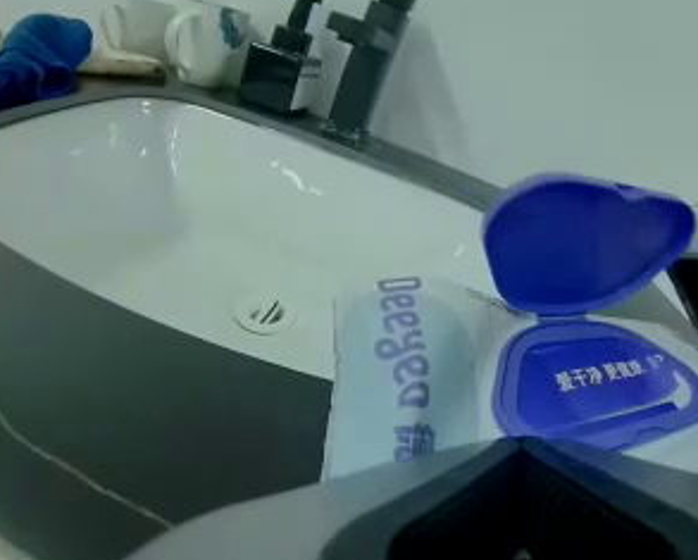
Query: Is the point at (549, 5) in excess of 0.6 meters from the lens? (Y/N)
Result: N
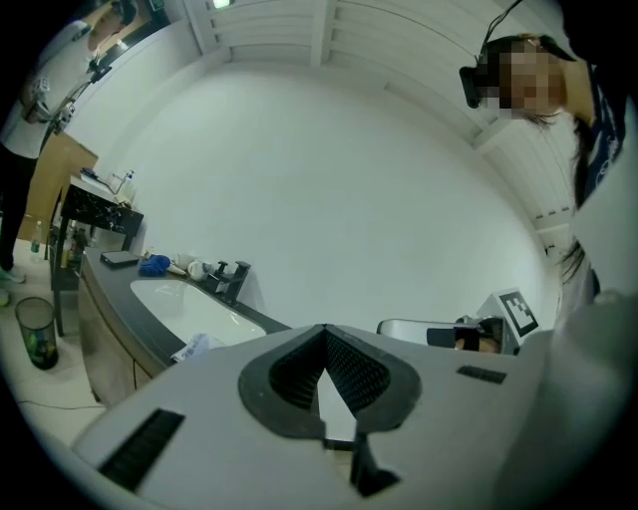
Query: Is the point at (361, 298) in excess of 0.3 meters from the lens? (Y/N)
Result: Y
